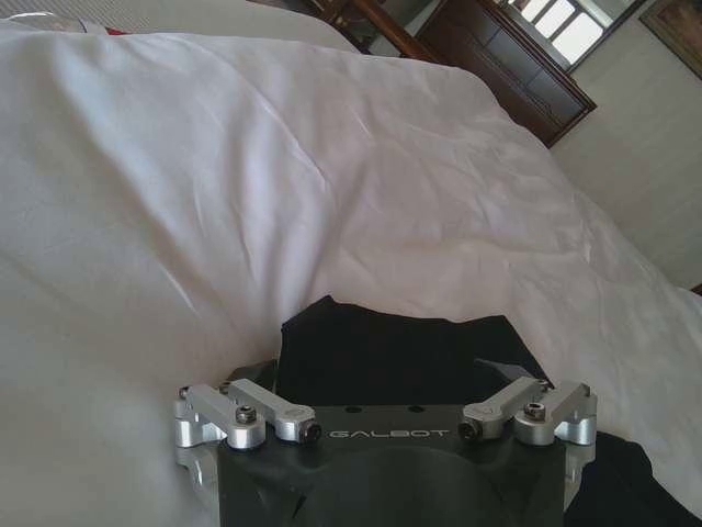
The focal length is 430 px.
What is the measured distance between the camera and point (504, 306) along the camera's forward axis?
355 mm

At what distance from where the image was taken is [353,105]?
1.191 feet

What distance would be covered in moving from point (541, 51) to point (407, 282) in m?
2.915

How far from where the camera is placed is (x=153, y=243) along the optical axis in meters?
0.171

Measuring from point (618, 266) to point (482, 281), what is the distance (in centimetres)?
70.3

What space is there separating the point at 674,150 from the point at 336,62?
131.90 inches

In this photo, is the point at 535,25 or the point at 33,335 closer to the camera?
the point at 33,335

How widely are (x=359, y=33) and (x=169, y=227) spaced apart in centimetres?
342.7

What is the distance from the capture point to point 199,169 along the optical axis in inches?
7.87

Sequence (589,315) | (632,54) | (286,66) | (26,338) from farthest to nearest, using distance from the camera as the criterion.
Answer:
(632,54)
(589,315)
(286,66)
(26,338)

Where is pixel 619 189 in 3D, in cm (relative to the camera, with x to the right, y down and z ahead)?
(193.2, -58.1, 311.2)

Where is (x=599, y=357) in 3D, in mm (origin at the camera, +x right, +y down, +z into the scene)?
(243, 86, 423)

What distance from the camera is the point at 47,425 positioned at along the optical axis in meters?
0.114

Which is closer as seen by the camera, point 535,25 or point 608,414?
point 608,414

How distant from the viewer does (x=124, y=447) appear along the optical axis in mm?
130

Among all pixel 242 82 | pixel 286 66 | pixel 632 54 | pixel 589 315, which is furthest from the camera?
pixel 632 54

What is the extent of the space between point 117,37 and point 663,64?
11.562 feet

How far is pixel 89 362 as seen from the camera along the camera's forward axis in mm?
132

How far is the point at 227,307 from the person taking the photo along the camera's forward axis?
0.616 ft

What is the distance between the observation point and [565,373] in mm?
357

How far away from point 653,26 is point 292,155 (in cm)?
345.1

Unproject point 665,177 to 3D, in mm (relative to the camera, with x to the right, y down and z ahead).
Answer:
(2179, -643, 2988)
